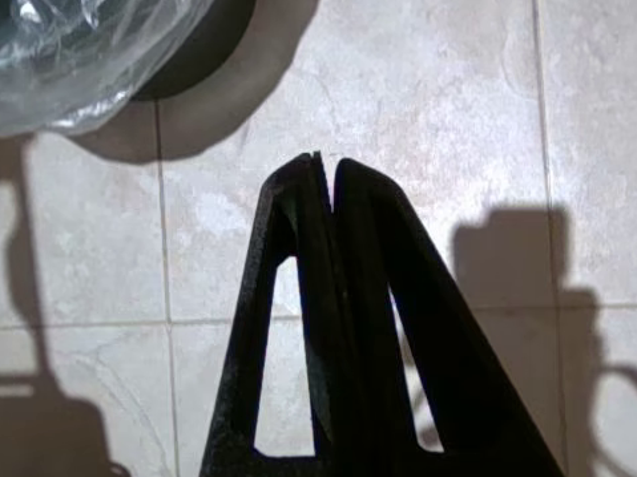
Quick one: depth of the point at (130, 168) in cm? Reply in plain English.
From the lens, the point at (130, 168) is about 70.9 centimetres away.

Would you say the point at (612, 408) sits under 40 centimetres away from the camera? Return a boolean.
false

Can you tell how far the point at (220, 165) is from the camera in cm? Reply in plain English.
The point at (220, 165) sits 69.6 centimetres from the camera.

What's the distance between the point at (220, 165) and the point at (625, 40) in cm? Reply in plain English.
A straight line from the point at (220, 165) to the point at (625, 40) would be 32.4 centimetres long.

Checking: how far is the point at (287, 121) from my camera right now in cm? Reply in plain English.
The point at (287, 121) has a depth from the camera of 68.7 centimetres.

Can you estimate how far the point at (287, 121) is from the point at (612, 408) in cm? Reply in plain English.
A string stretched from the point at (612, 408) to the point at (287, 121) would measure 33.1 centimetres.

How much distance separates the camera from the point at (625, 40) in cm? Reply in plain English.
Relative to the camera, the point at (625, 40) sits at a depth of 64.2 centimetres.

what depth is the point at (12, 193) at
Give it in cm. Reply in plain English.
Along the camera's viewing axis, the point at (12, 193) is 72.7 centimetres out.

